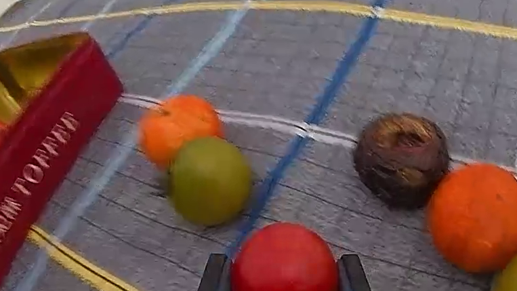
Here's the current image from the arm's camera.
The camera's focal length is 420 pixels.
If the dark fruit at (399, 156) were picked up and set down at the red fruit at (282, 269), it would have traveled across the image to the left.
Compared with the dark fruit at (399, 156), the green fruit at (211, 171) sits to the left in the photo.
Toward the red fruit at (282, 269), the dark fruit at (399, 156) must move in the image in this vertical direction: down.
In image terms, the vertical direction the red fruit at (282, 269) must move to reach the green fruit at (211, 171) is up.
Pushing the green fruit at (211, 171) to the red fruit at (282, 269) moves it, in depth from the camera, closer
